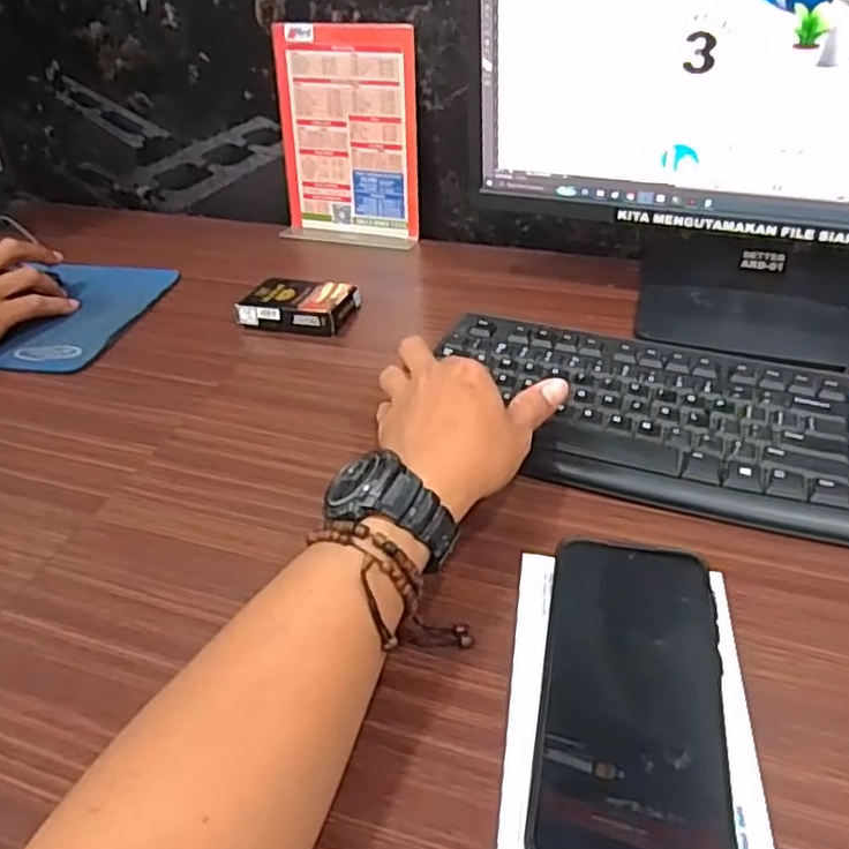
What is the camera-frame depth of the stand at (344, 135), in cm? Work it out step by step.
Edges: (343, 23), (347, 243)
Actual size across the view ≈ 22.5 cm
Size in the image = √((347 - 343)² + (243 - 23)²) = 220 px
Focal length ≈ 730 px
Depth = focal length · actual size / size in the image = 730 · 22.5 / 220 = 74.7 cm
